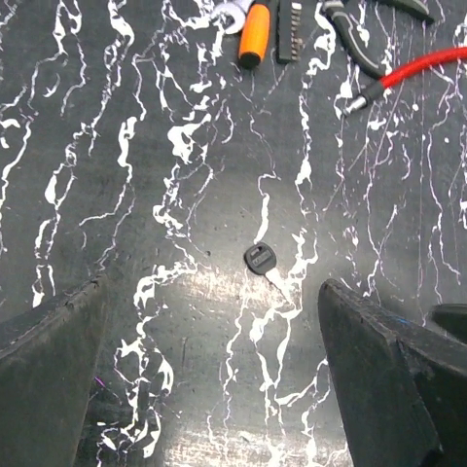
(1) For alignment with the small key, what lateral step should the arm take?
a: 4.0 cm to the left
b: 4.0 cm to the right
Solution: b
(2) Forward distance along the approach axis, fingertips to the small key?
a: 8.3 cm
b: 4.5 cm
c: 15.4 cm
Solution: c
